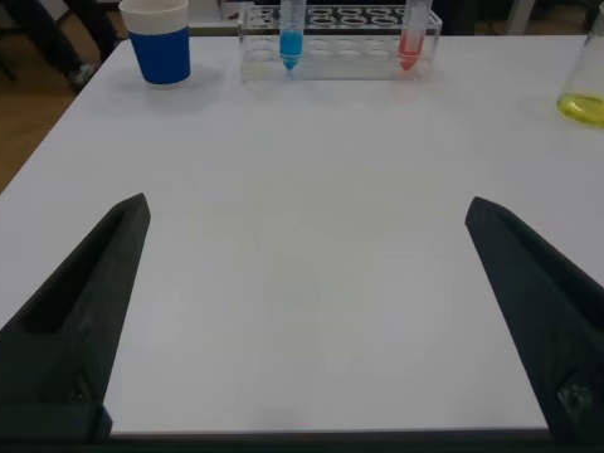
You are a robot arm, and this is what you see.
Depth-wise, which is further back, pixel (79, 25) or pixel (238, 311)?
pixel (79, 25)
Give me the range from the camera to pixel (253, 239). Answer in mm.
311
Between pixel (179, 337) and pixel (339, 29), which is further from where the shot was taken?
pixel (339, 29)
Based on this photo, what's the distance between pixel (79, 25) and pixel (179, 337)? Answer in mm.
3321
